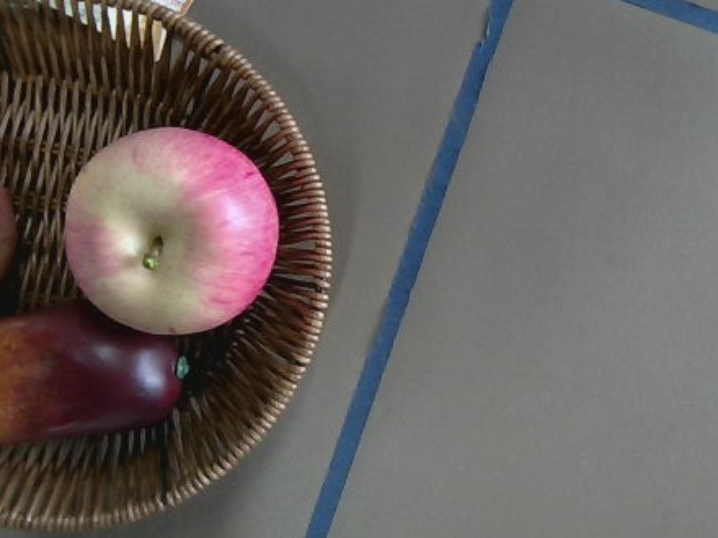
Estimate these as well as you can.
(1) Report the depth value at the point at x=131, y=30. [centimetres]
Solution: 32.8 cm
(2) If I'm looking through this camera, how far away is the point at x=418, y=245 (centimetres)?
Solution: 35.9 cm
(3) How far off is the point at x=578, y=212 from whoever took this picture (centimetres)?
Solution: 35.3 cm
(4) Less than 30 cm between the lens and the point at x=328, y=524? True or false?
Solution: false
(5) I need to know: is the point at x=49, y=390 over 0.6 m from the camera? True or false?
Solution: false
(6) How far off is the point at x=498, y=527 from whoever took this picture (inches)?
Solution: 14.2 in
